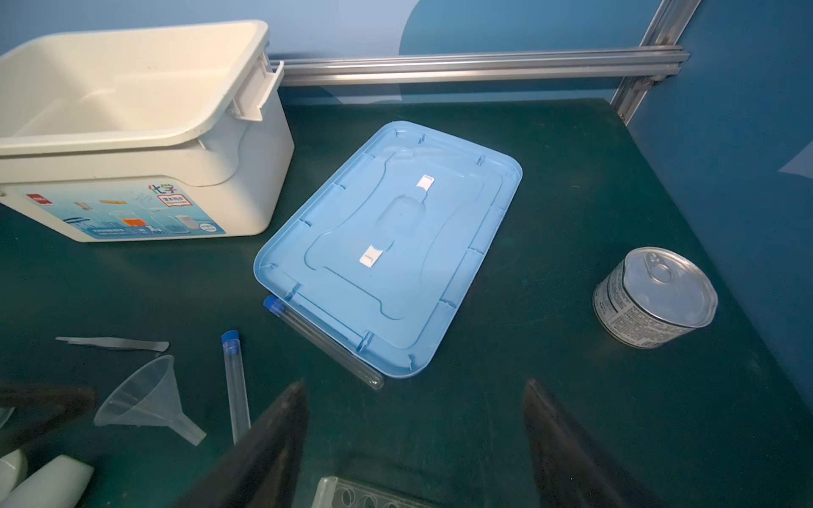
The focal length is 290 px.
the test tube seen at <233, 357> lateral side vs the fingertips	Left.
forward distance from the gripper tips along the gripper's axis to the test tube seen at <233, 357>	15.2 centimeters.
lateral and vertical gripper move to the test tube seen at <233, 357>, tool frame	Left 18.2 centimeters, down 15.7 centimeters.
